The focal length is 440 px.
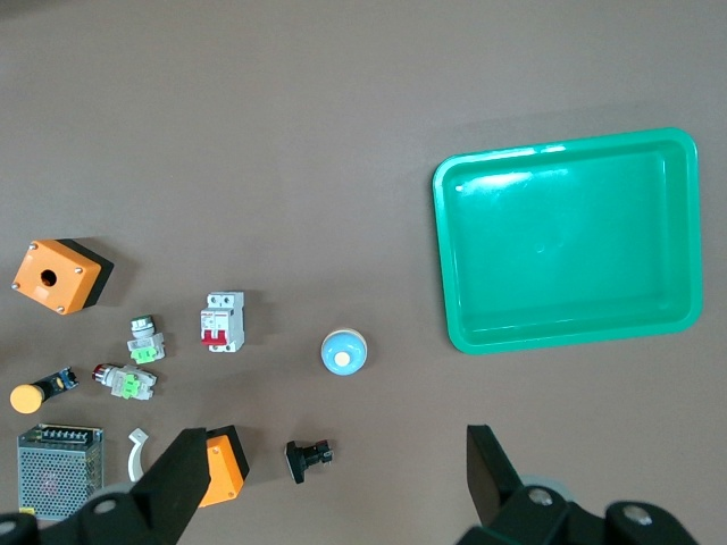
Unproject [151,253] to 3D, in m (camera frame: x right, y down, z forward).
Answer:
(-0.302, -0.029, 0.615)

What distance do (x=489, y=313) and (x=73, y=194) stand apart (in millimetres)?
603

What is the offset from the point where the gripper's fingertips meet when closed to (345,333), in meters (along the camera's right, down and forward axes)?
(-0.017, 0.020, 0.436)

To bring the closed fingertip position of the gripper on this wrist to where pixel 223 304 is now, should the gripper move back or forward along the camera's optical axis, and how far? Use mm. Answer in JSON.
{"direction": "forward", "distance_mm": 410}

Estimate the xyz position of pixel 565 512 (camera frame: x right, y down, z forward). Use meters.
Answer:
(0.045, 0.054, 0.099)

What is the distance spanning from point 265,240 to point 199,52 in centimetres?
26.2

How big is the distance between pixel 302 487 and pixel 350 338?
24.9 cm

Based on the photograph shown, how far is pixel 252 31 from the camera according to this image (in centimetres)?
57.4

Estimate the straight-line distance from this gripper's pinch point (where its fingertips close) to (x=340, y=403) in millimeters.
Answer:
487

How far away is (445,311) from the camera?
588mm

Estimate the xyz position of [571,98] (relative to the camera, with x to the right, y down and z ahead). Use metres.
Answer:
(0.269, -0.231, 0.571)

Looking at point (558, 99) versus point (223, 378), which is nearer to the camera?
point (558, 99)

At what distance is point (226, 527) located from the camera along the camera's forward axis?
2.179ft

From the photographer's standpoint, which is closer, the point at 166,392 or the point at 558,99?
the point at 558,99

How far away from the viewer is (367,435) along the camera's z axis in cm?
63.8

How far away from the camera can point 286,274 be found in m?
0.612

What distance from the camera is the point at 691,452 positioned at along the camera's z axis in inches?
24.56

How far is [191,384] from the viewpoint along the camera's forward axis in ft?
2.089

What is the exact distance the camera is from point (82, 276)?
0.561 meters

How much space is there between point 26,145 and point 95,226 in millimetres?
143

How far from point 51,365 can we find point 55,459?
0.132m

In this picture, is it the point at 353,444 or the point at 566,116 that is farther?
the point at 353,444

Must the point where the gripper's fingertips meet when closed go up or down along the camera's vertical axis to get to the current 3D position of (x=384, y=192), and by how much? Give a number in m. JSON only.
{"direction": "up", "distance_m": 0.170}

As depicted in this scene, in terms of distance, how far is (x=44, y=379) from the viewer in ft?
1.973

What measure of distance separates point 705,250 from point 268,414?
0.648 metres
